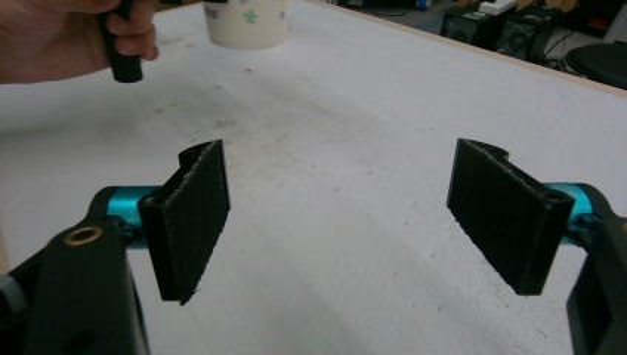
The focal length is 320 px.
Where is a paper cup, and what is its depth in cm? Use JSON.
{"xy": [247, 25], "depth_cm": 42.2}
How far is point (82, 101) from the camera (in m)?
0.340
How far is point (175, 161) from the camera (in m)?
0.265
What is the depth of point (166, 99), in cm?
33.9
